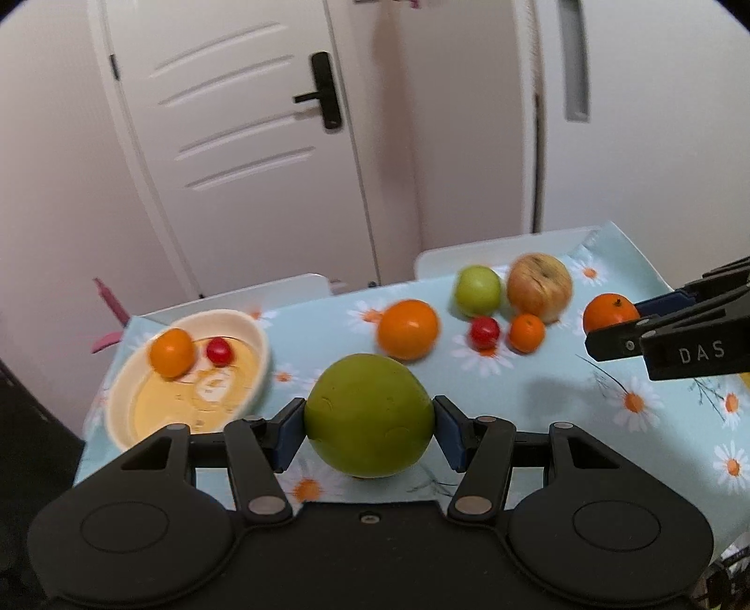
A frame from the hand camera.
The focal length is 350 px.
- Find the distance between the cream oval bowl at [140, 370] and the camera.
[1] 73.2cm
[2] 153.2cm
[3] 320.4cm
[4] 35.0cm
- 4
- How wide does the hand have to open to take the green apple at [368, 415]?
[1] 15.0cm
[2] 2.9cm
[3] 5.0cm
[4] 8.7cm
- 3
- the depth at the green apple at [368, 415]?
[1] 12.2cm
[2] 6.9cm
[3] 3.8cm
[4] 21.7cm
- 1
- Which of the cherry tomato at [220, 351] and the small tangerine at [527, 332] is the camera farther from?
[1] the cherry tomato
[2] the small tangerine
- 1
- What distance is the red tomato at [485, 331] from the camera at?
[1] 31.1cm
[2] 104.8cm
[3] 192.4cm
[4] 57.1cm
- 1
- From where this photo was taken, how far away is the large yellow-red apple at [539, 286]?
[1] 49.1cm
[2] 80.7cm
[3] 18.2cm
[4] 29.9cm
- 4
